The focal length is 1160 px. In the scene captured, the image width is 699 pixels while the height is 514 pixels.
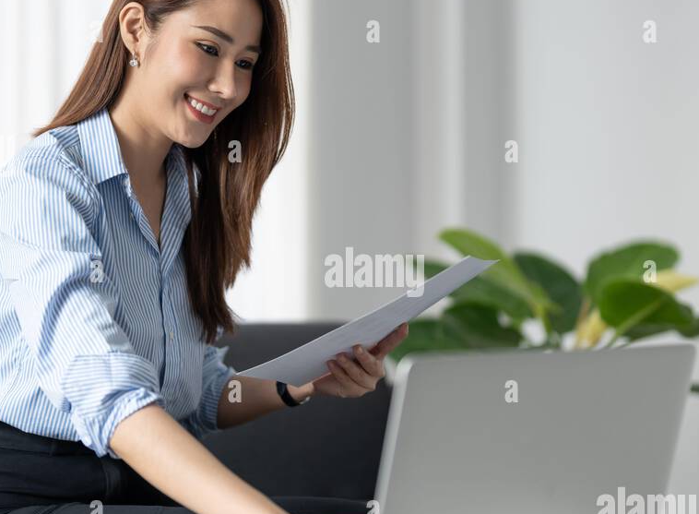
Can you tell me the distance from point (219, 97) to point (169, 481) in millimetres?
636

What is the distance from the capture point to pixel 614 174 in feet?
11.4

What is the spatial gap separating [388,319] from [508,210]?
2594mm

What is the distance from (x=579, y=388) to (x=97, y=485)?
77 cm

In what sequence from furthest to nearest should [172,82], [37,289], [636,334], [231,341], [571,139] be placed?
1. [571,139]
2. [636,334]
3. [231,341]
4. [172,82]
5. [37,289]

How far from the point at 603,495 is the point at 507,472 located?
12 cm

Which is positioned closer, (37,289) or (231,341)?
(37,289)

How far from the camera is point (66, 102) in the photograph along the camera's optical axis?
166 cm

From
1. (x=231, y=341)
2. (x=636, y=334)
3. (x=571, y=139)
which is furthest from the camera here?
(x=571, y=139)

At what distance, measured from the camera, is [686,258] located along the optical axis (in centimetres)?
324

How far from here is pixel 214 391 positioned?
1778 mm

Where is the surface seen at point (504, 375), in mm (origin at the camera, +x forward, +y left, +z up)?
(928, -125, -95)

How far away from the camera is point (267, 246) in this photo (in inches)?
137

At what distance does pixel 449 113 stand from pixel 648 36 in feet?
2.42

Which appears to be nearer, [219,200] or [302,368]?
[302,368]

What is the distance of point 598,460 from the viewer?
1.01 m

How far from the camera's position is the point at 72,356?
1242 millimetres

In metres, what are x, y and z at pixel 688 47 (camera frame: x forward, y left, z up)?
(3.27, -0.95, 0.59)

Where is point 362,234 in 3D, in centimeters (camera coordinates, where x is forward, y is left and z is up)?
(376, -4, 7)

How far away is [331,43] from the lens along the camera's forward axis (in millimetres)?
3713

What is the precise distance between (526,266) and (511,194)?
943 mm

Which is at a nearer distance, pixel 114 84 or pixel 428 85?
pixel 114 84

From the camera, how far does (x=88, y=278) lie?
1.33m
